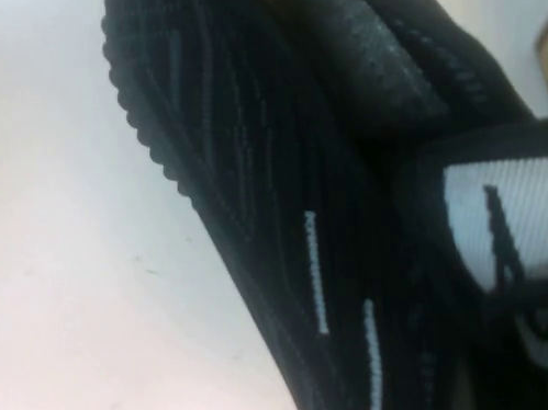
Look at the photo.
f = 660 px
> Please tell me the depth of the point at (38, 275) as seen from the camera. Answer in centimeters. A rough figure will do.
38 centimeters
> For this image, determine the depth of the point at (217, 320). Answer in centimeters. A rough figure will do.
36 centimeters
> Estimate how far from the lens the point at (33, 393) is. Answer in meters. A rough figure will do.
0.36 meters
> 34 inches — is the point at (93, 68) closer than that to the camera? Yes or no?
yes
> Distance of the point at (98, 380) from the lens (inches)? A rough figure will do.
14 inches
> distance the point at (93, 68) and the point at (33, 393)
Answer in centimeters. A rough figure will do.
20 centimeters
